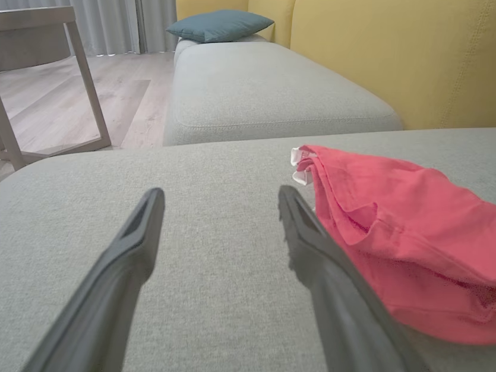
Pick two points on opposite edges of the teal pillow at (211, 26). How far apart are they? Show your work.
True span ≈ 64.3 cm
Opposite edges: (167, 31), (273, 21)
Span in pixels = √((273 − 167)² + (31 − 21)²) = 106 px
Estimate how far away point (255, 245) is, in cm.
26.0
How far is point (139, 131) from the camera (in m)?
1.437
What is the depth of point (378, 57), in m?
0.801
